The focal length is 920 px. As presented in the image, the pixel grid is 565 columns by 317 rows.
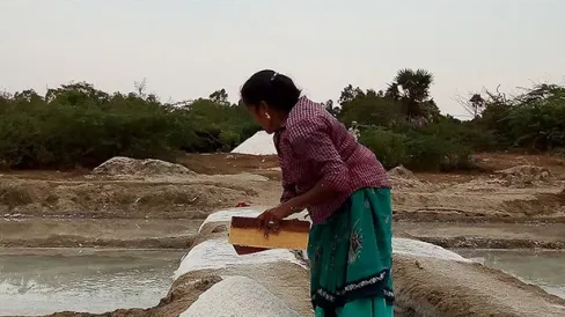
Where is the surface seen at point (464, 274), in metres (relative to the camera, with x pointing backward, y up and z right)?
(-5.78, -0.74, 1.15)

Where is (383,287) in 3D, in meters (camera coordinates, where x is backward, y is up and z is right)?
(-2.80, -0.40, 0.31)

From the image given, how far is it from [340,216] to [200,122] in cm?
1988

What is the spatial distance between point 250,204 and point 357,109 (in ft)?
47.8

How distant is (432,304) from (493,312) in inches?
24.7

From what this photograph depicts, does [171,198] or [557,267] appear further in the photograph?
[171,198]

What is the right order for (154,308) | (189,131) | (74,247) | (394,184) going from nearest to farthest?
(154,308) → (74,247) → (394,184) → (189,131)

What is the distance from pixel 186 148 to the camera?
24.4 metres

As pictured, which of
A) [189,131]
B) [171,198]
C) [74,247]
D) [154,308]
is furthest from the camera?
[189,131]

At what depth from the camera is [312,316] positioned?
14.0ft

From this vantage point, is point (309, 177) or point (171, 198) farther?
point (171, 198)

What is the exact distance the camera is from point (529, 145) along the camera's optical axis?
22.0 m

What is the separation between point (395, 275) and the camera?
5.98 meters

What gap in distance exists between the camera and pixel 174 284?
5270 mm

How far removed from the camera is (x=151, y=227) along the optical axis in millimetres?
10684

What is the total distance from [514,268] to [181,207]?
5.86 metres

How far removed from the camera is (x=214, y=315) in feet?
9.21

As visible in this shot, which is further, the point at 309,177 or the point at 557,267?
the point at 557,267

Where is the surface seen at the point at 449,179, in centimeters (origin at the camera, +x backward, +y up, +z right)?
(-1708, -41, 311)

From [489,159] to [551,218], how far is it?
9528 mm

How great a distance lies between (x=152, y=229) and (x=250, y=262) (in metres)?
4.70

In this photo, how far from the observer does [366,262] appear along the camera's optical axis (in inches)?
109

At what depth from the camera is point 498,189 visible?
1448cm
